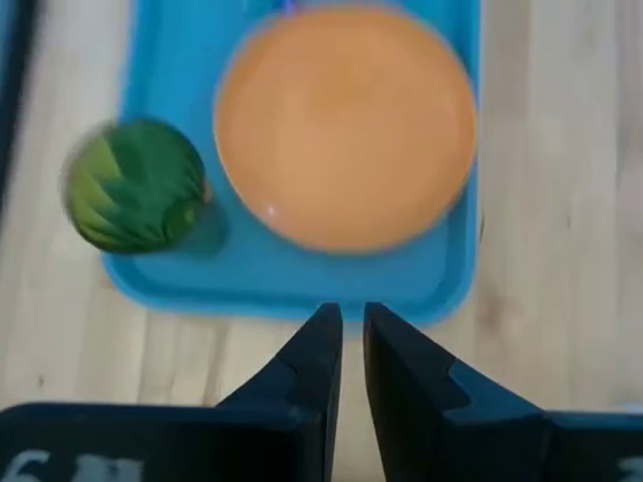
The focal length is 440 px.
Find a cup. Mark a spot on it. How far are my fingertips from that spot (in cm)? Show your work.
Where the fingertips would meet: at (349, 320), depth ≈ 11.0 cm
Cup: at (135, 186), depth ≈ 28.8 cm
Forward = object depth - fingertip depth = 28.8 - 11.0 = 17.8 cm
Right of the fingertips ≈ -12.6 cm
Down from the fingertips ≈ -5.8 cm
Straight-line distance = √(forward² + right² + down²) = √(17.8² + (-12.6)² + (-5.8)²) = 22.6 cm
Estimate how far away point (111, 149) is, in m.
0.29
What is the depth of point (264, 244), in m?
0.44
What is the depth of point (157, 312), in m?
0.43
